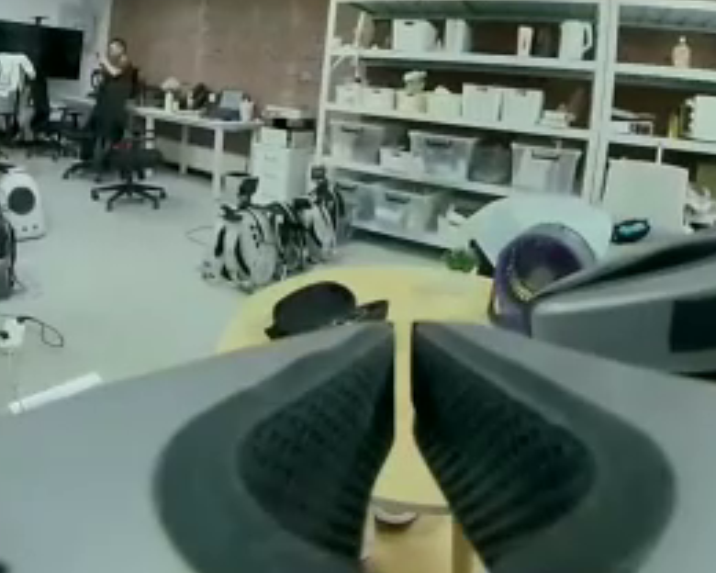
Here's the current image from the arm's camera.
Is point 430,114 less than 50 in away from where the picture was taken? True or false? False.
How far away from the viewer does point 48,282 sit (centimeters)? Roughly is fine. Somewhere near 201 cm.
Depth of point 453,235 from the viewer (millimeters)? It's about 2746 mm away.
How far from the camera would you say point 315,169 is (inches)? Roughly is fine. Roughly 113 in.
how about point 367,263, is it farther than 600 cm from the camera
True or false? False.
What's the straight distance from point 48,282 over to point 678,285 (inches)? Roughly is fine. Approximately 100 in.
